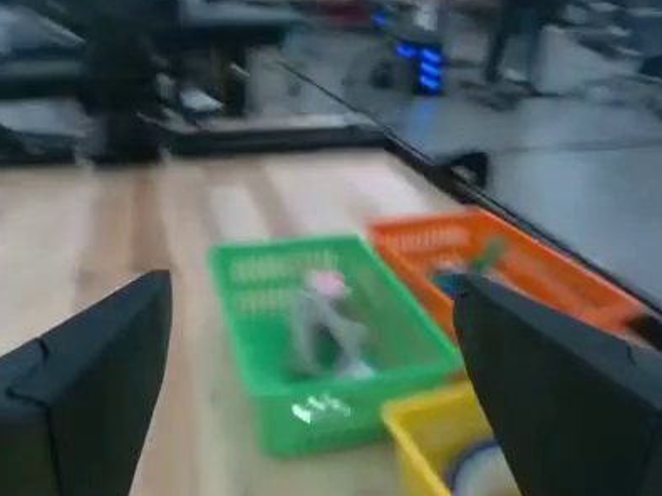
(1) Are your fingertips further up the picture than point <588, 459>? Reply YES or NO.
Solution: YES
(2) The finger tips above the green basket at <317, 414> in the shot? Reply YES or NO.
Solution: YES
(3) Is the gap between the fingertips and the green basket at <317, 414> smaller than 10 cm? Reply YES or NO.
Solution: NO
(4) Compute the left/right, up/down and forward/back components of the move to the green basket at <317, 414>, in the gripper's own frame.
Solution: right by 1.6 cm, down by 14.1 cm and forward by 12.4 cm
